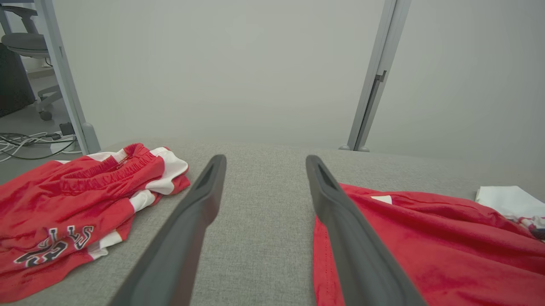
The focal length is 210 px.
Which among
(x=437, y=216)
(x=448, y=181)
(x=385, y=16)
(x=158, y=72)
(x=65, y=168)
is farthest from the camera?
(x=158, y=72)

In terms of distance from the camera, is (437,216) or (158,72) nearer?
(437,216)

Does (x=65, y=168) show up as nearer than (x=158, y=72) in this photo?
Yes

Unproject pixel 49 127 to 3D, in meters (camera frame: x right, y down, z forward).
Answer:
(-1.334, -0.129, 1.197)

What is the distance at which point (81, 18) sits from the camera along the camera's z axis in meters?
0.593

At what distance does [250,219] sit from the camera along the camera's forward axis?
24.9cm

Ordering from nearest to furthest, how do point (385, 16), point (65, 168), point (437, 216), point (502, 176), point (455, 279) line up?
point (455, 279) < point (437, 216) < point (65, 168) < point (502, 176) < point (385, 16)

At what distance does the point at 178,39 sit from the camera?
2.016 feet

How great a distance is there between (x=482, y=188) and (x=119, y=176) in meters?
0.519

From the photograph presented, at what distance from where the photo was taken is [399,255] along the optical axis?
202 millimetres

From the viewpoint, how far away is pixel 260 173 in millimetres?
335

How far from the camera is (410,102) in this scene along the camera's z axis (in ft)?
2.192

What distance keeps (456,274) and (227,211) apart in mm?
239

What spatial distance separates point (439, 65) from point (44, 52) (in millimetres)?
1886

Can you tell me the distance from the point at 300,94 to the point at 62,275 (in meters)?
0.641

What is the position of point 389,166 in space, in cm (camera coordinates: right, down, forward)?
(22.1, 3.3, 39.1)

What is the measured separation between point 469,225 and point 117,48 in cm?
90.2

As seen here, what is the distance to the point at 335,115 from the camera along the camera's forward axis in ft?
2.307

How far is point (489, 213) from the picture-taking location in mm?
239

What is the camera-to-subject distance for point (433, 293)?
6.94 inches

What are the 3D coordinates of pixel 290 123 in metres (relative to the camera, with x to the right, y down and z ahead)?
(0.065, -0.086, 0.725)

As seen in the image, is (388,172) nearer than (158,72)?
Yes

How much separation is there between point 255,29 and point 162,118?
1.436 feet
